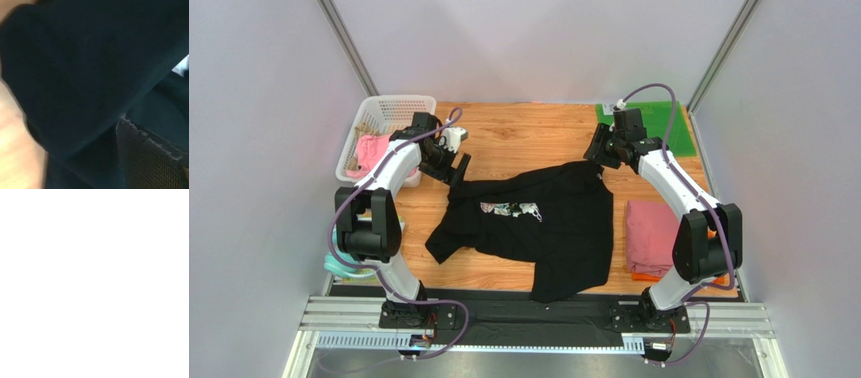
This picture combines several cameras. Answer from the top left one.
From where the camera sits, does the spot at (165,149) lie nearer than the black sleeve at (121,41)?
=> Yes
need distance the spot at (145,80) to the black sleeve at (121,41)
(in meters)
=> 0.027
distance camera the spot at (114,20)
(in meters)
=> 0.180
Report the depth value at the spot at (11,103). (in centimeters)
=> 23.1
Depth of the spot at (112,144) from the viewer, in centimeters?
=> 22.1
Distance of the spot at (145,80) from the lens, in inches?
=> 6.7
